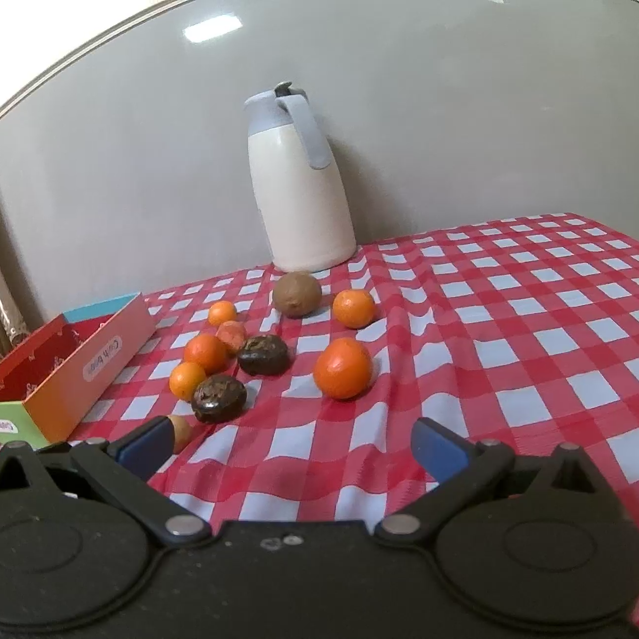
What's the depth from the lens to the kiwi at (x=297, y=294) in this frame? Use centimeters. 36.3 cm
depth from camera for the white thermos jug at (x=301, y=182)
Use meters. 0.440 m
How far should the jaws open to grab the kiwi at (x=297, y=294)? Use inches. 2.0 in
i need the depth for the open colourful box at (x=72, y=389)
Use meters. 0.297 m
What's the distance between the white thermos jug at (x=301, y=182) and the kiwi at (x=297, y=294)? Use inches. 6.8 in
